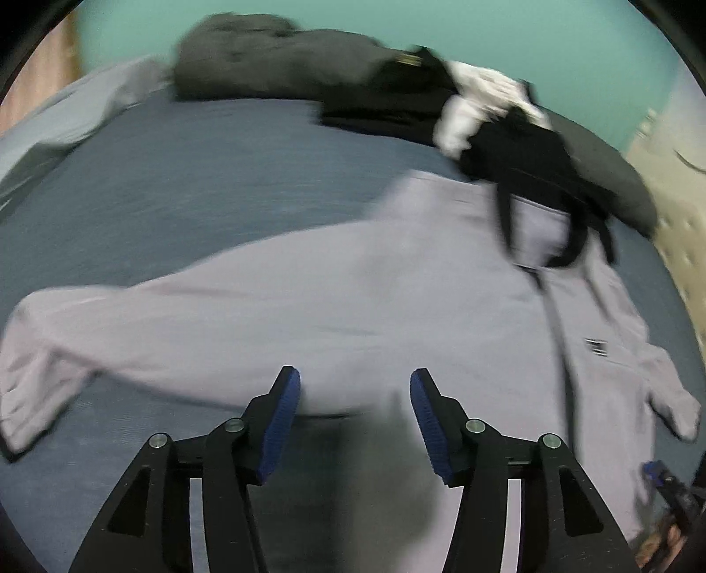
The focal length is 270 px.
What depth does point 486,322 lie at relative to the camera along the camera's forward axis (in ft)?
0.80

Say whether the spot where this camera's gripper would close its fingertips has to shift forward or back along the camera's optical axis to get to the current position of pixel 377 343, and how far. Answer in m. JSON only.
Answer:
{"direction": "forward", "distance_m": 0.064}

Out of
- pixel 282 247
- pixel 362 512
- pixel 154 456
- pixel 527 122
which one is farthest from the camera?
pixel 527 122

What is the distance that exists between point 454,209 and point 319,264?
0.20 meters

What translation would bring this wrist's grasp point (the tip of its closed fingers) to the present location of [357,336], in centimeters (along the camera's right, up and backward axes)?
(0.6, 1.0, -6.3)

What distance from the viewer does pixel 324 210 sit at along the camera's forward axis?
305 millimetres

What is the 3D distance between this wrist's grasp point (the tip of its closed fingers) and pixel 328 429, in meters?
0.06

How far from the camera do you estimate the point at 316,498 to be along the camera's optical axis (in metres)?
0.14

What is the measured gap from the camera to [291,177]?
33.3 centimetres

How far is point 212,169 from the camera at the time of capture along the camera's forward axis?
322 mm

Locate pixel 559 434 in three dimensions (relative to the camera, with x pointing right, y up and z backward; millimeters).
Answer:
(220, -138, -194)

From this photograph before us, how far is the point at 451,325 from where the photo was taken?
0.23 metres

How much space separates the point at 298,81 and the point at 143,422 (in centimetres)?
65.9

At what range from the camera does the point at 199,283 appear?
0.20 m

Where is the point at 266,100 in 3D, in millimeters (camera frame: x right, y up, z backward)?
(-197, 480, -491)

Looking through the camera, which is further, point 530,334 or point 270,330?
point 530,334

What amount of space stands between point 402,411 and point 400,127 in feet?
1.65

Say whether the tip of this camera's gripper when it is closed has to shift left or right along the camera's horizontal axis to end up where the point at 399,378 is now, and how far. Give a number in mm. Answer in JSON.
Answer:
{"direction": "right", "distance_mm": 36}

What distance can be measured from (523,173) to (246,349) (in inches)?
15.50

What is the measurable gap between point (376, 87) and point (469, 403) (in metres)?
0.61

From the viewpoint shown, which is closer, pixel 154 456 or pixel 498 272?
pixel 154 456

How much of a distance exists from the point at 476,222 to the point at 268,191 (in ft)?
0.89

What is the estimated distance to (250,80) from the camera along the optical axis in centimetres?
44.1

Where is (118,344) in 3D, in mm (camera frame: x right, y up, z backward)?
(-179, -33, -153)

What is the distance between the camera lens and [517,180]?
0.29 metres

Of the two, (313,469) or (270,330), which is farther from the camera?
(270,330)

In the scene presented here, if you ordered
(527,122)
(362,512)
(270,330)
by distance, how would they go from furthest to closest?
1. (527,122)
2. (270,330)
3. (362,512)
